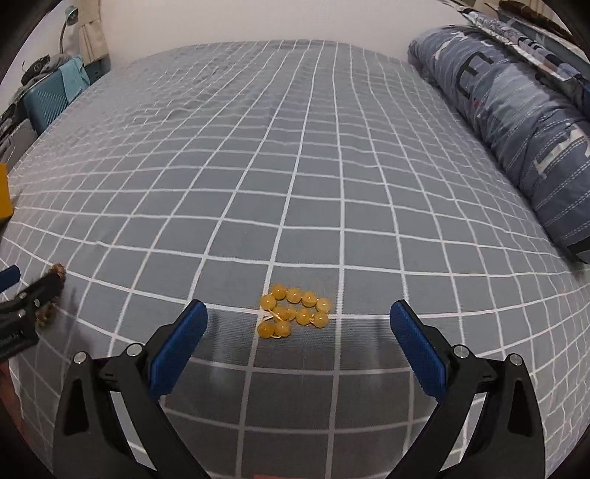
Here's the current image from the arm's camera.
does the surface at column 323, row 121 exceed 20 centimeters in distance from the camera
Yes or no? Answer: yes
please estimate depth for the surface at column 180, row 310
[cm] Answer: That's 13 centimeters.
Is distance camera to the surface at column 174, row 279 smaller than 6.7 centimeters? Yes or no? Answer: no
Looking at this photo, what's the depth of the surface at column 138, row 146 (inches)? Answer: It's roughly 10 inches from the lens.
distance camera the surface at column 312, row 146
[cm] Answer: About 27 centimeters from the camera.
